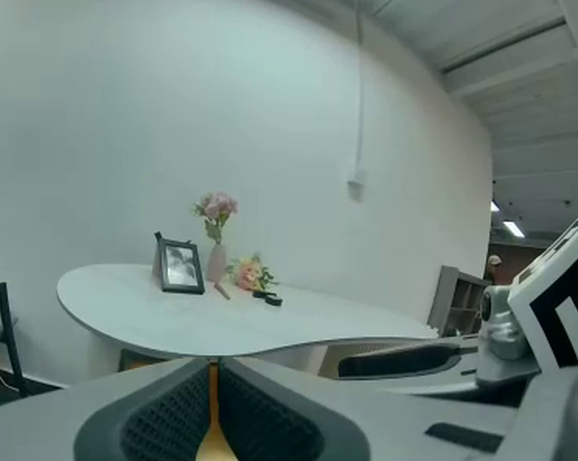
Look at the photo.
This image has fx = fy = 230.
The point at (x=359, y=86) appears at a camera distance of 1.32 meters.
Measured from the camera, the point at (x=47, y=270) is 0.58 meters away.
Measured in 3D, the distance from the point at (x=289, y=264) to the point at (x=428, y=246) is 1.09 meters.
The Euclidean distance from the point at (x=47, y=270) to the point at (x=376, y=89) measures 1.98 meters.
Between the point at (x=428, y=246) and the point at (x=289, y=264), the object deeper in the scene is the point at (x=428, y=246).
